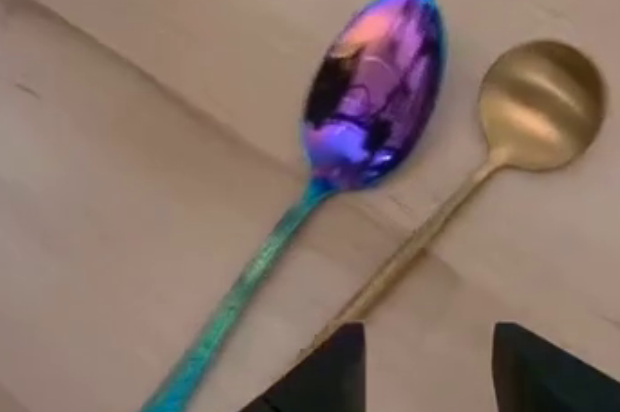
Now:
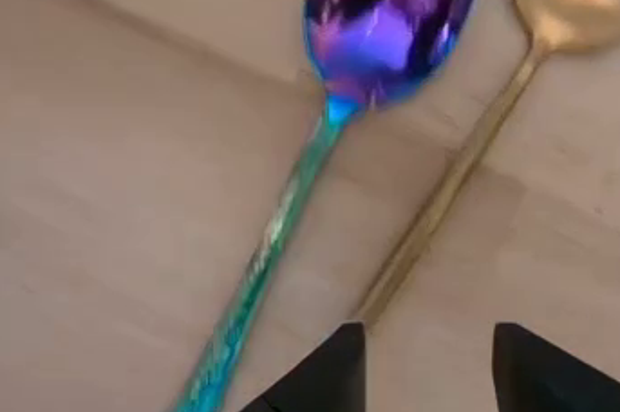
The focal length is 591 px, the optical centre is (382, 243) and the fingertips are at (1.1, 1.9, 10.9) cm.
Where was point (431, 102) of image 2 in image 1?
[396, 193]
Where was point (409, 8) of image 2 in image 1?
[378, 116]
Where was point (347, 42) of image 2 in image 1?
[327, 137]
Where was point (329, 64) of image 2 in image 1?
[315, 153]
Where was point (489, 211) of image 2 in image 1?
[428, 293]
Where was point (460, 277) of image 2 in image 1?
[393, 345]
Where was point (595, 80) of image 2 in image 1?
[537, 195]
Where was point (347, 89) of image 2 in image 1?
[327, 171]
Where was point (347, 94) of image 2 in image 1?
[327, 175]
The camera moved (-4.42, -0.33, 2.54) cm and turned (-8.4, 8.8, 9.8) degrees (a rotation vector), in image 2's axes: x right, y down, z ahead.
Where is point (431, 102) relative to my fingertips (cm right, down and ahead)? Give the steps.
In image 1: (396, 193)
Lens distortion: small
Corrected for the turn = (396, 193) rotated by (8.4, -8.8, -9.8) degrees = (288, 110)
Disparity in x = 288 - 431 = -143 px
Pixels from centre = 288 - 382 = -94 px
Depth = (focal length × move right - pixels from centre × move ahead) / disparity = (591 × (-4.42) - (-94) × 2.54) / (-143) = (-2612.22 - (-238.76)) / (-143) = -2373.46 / (-143) = 16.6 cm
Right of the camera = (x - centre x) × depth / focal length = (431 - 382) × 16.6 / 591 = 1.4 cm
Down from the camera = (y - centre y) × depth / focal length = (102 - 243) × 16.6 / 591 = -4.0 cm
Offset = (right, down, depth) - fingertips = (1.4, -4.0, 16.6) - (1.1, 1.9, 10.9) = (0.3, -5.9, 5.7) cm
Would closing now pinch that exact spot? no
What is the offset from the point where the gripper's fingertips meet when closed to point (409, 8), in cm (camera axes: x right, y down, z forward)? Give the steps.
In image 1: (378, 116)
Lens distortion: small
Corrected for the turn = (378, 116) rotated by (8.4, -8.8, -9.8) degrees = (254, 30)
Disparity in x = 254 - 409 = -155 px
Pixels from centre = 254 - 382 = -128 px
Depth = (focal length × move right - pixels from centre × move ahead) / disparity = (591 × (-4.42) - (-128) × 2.54) / (-155) = (-2612.22 - (-325.12)) / (-155) = -2287.1 / (-155) = 14.8 cm
Right of the camera = (x - centre x) × depth / focal length = (409 - 382) × 14.8 / 591 = 0.7 cm
Down from the camera = (y - centre y) × depth / focal length = (8 - 243) × 14.8 / 591 = -5.9 cm
Offset = (right, down, depth) - fingertips = (0.7, -5.9, 14.8) - (1.1, 1.9, 10.9) = (-0.4, -7.8, 3.9) cm
Would closing now pinch that exact spot? no
